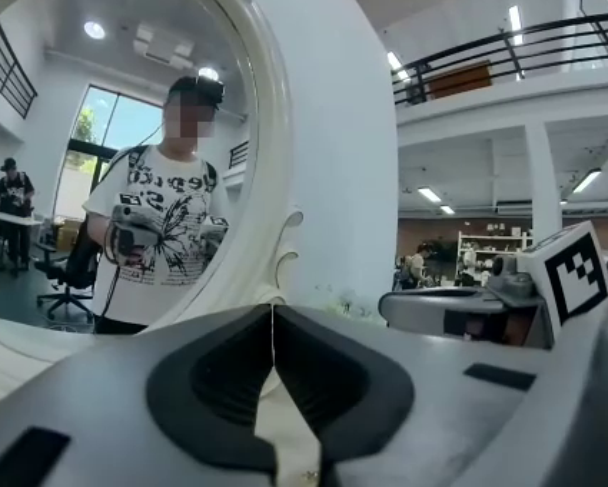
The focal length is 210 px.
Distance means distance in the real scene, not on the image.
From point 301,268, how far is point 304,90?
13.10 inches

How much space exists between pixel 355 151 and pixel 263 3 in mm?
390

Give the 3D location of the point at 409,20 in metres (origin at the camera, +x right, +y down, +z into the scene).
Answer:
(2.262, -4.089, 2.674)

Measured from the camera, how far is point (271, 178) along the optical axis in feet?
0.945

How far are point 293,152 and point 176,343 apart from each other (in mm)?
306

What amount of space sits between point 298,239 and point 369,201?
320 millimetres

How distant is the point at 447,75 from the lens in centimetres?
211.3

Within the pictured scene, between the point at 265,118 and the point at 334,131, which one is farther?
the point at 334,131

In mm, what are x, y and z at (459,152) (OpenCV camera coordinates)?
(2124, -1105, 2455)

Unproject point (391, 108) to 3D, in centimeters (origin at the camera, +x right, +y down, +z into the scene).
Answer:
(38.3, -54.4, 77.2)

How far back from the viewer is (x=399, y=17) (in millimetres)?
2582

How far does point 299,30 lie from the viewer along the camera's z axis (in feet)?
1.053

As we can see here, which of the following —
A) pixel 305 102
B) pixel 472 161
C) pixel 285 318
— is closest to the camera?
pixel 285 318

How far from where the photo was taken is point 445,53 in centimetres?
211.4

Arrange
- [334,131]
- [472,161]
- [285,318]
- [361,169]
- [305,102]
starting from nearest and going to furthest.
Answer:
[285,318] → [305,102] → [334,131] → [361,169] → [472,161]

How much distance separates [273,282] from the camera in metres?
0.321

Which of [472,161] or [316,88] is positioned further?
[472,161]

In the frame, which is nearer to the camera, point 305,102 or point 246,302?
point 246,302

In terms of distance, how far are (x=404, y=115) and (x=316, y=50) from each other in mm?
2697

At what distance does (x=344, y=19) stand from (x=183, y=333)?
869 millimetres

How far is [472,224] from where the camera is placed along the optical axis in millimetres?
4158

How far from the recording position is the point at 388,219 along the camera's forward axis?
72.4cm

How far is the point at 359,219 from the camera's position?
1.802 ft
